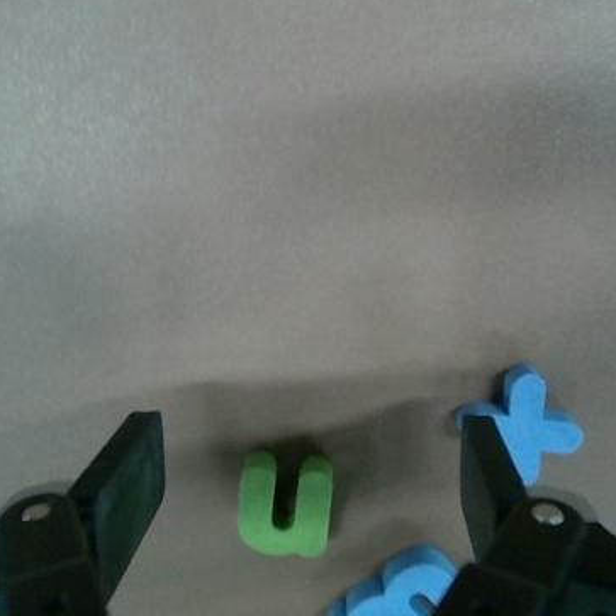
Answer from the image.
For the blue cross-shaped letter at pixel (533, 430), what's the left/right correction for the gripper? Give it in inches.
right by 2.2 in
